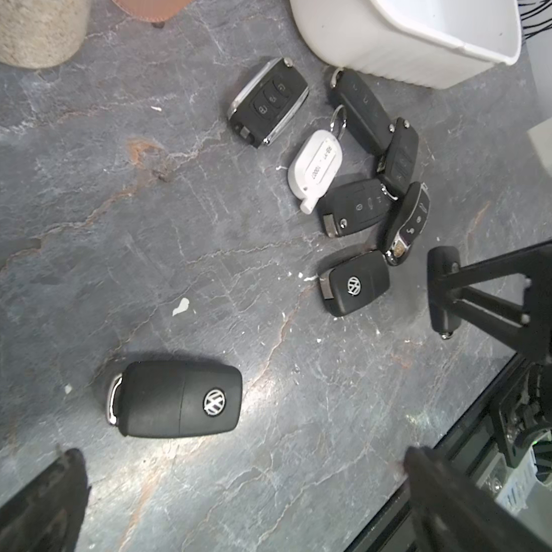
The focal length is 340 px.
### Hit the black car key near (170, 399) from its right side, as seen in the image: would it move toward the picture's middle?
no

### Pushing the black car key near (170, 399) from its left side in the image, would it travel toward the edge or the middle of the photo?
the middle

